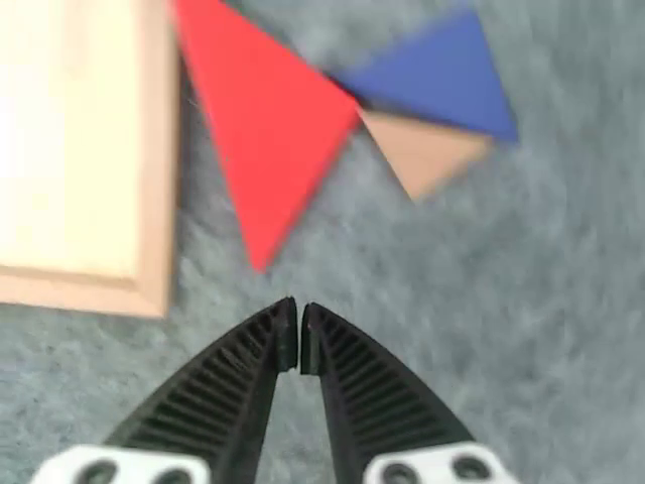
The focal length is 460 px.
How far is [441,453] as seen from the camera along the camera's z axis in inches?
2.92

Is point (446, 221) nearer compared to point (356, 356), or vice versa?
point (356, 356)

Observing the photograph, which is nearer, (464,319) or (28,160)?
(28,160)

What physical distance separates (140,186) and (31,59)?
51mm

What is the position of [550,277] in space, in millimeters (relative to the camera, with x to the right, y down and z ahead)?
(100, 17, 196)

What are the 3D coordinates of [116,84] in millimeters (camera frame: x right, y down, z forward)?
(-66, -50, 152)

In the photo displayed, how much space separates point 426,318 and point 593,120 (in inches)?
3.99

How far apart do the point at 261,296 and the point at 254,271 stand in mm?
11

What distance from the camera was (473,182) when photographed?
0.179 meters

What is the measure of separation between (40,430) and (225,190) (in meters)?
0.127

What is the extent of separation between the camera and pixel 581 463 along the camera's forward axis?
0.757 ft

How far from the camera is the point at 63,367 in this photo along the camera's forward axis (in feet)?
0.596

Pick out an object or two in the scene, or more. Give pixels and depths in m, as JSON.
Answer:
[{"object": "wooden tray", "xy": [156, 152], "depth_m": 0.154}]

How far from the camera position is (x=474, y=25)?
161 mm

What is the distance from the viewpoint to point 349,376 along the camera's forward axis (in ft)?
0.320

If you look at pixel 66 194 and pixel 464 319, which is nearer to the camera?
pixel 66 194

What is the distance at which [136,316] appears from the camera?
17.9 cm

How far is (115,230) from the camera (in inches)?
6.53
